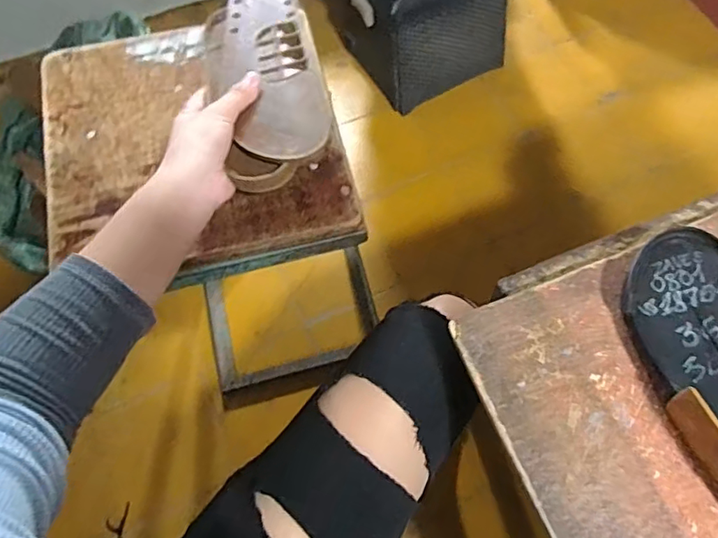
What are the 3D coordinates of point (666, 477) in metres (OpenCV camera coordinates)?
(0.229, 0.155, 0.380)

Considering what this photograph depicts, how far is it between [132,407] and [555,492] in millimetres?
793

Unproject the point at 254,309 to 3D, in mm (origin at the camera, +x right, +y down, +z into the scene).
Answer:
(-196, 78, 1074)

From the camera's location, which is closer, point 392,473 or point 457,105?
point 392,473

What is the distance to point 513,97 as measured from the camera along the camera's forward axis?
47.89 inches

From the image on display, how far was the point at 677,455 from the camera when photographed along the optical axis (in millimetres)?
383

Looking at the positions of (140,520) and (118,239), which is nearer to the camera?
(118,239)

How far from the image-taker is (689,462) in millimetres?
380

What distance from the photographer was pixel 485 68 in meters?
1.24

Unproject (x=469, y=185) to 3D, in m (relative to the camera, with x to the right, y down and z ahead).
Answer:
(0.241, -0.179, 1.150)

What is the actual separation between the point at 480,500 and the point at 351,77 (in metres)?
0.97

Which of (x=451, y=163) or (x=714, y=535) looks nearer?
(x=714, y=535)

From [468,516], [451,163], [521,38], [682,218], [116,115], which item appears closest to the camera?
[682,218]

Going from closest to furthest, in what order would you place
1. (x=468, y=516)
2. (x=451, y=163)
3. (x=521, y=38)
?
(x=468, y=516), (x=451, y=163), (x=521, y=38)

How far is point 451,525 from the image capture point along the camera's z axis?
892mm

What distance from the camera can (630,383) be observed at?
1.346 feet

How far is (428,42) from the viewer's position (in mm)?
1114

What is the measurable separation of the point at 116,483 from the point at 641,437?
855 millimetres

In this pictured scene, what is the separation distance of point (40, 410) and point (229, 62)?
346 millimetres

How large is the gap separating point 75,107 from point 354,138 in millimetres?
686

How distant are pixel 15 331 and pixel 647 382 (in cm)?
45.6

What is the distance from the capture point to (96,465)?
0.94m

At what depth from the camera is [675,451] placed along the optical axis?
385 mm
